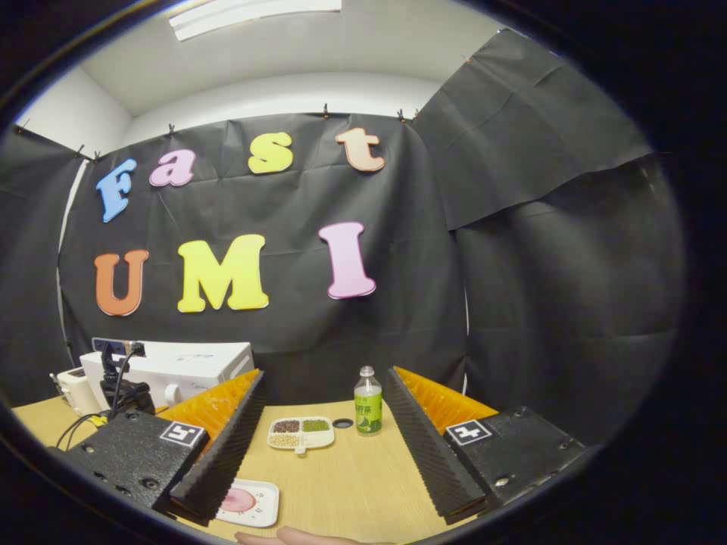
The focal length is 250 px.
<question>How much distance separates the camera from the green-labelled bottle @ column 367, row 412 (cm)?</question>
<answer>Somewhere near 45.4 centimetres.</answer>
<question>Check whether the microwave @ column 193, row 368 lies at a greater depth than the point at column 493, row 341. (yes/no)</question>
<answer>no</answer>
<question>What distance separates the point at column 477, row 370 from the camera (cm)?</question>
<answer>74.2 centimetres, roughly.</answer>
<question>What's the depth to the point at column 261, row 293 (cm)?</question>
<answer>The camera is 75.9 centimetres from the point at column 261, row 293.</answer>
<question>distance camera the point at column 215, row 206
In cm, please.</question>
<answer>Looks like 76.4 centimetres.</answer>
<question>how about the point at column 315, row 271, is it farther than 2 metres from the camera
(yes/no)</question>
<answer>no</answer>
